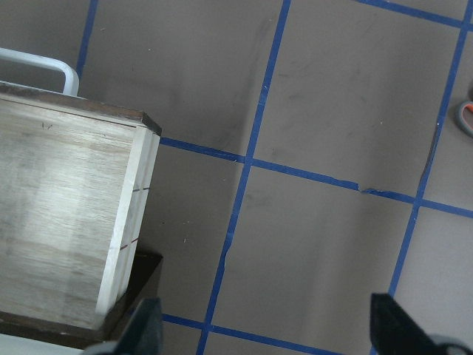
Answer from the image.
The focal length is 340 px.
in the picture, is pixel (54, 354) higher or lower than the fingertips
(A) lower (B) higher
(A) lower
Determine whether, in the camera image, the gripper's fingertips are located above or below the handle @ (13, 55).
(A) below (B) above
(A) below
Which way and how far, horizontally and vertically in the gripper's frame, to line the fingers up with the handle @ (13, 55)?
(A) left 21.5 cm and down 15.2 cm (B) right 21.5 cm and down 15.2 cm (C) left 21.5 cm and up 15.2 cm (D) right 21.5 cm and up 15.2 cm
(C) left 21.5 cm and up 15.2 cm
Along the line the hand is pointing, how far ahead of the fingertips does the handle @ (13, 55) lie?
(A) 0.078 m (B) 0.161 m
(B) 0.161 m
